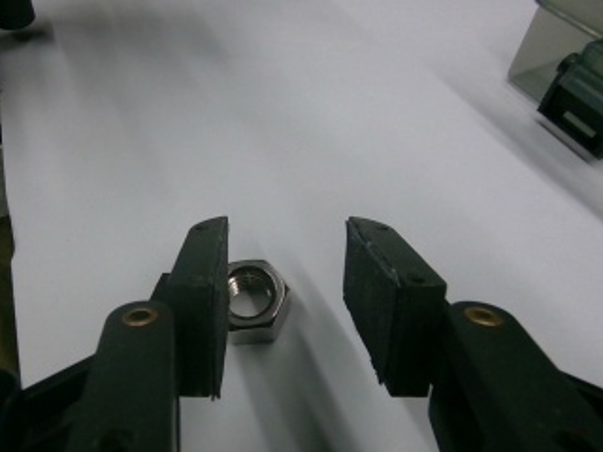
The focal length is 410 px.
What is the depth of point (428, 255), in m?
0.127
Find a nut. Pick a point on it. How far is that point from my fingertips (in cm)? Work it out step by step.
Where the fingertips would meet: at (286, 249), depth ≈ 11.2 cm
Nut: at (253, 277), depth ≈ 11.6 cm
Ahead = object depth - fingertip depth = 11.6 - 11.2 = 0.4 cm
Right of the fingertips ≈ -0.9 cm
Down from the fingertips ≈ 0.8 cm
Total distance = √(ahead² + right² + down²) = √(0.4² + (-0.9)² + 0.8²) = 1.3 cm
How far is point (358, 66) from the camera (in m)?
0.181
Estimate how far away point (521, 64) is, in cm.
15.8
